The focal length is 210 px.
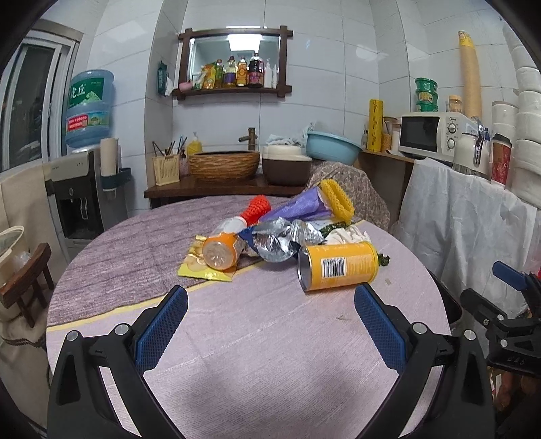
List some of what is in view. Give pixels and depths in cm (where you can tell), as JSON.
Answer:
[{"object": "yellow wrapper", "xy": [192, 267], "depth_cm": 32.0}, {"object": "small wooden stool", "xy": [23, 280]}, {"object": "water dispenser", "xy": [81, 189]}, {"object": "yellow can", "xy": [338, 267], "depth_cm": 27.2}, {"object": "orange-capped plastic bottle", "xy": [223, 247], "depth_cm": 30.6}, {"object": "white cloth-draped counter", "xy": [466, 230]}]

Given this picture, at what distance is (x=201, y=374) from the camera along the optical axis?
16.3cm

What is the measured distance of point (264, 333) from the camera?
8.81 inches

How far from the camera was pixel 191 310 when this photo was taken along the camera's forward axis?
9.72 inches

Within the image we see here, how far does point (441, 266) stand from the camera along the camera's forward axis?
59.5cm

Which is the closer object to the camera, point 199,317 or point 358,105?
point 199,317

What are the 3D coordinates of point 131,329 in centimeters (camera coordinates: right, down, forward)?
(-5.6, 4.2, 6.2)

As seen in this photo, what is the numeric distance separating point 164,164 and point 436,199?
1.280m

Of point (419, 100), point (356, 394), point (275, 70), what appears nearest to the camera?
point (356, 394)

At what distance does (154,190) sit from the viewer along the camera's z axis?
35.18 inches

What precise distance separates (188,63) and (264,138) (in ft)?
2.541

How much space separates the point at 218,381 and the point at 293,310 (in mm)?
139

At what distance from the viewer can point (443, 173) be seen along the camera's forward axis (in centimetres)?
59.9

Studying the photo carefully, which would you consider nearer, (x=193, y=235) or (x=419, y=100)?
(x=193, y=235)

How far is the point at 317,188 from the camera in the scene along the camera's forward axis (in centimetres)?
42.8

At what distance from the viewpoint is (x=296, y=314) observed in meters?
0.254

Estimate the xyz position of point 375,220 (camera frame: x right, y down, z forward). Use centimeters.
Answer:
(57.7, -3.3, 105.8)

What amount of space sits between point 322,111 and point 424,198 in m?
0.902
